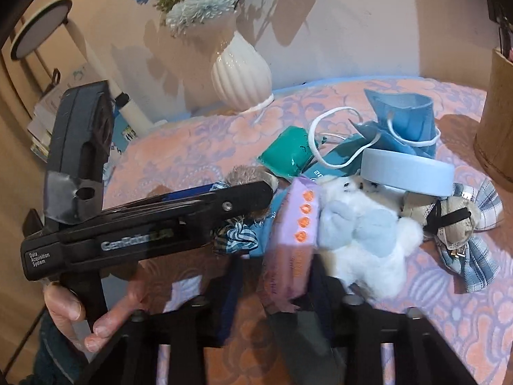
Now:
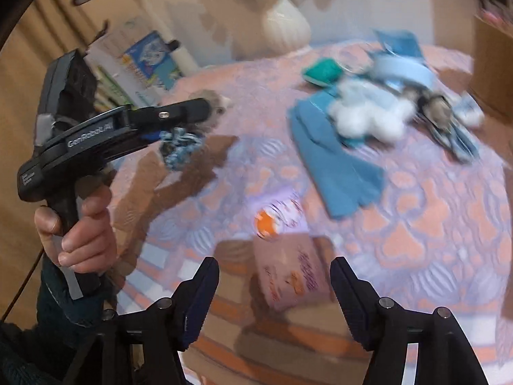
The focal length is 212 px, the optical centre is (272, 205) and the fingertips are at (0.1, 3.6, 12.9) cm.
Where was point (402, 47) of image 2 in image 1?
[408, 119]
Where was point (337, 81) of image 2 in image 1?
[309, 172]
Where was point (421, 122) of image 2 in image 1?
[428, 239]
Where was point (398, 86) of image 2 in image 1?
[401, 193]
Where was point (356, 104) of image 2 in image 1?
[339, 249]
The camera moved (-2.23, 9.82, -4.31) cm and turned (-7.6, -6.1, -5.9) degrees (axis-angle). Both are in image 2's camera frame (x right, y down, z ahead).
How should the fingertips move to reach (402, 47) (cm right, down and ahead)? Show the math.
Same point in image 1: (408, 119)
Lens distortion: too large to triangulate
Estimated depth ≈ 13.1 cm
Right of the camera ≈ 12.5 cm
Down from the camera ≈ -15.3 cm
From the fingertips = (right, down, depth) - fingertips = (12.5, -15.3, 13.1) - (0.1, 3.6, 12.9) = (12.4, -18.9, 0.2) cm
Would the fingertips close on that exact spot? no
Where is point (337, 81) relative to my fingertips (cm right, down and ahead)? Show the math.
Same point in image 1: (309, 172)
Lens distortion: too large to triangulate
Estimated depth ≈ 21.9 cm
Right of the camera ≈ 8.0 cm
Down from the camera ≈ -15.2 cm
From the fingertips = (right, down, depth) - fingertips = (8.0, -15.2, 21.9) - (0.1, 3.6, 12.9) = (7.9, -18.8, 9.0) cm
Would the fingertips close on that exact spot? no
